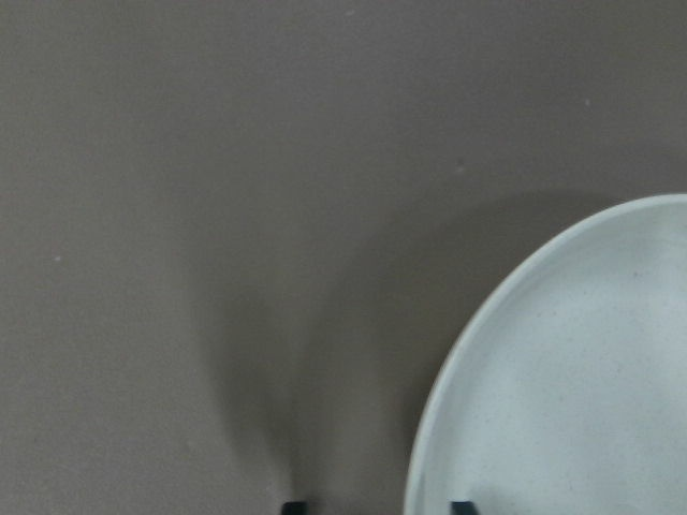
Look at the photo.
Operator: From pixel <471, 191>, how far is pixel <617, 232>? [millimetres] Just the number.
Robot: 54
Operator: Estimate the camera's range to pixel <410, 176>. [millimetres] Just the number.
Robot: 163
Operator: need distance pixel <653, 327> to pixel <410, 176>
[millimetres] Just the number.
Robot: 106
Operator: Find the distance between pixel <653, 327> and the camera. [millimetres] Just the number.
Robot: 181
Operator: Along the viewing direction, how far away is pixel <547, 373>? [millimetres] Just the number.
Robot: 171
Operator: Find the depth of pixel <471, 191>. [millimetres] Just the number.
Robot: 169
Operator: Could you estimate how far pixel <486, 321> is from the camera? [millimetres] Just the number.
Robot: 168
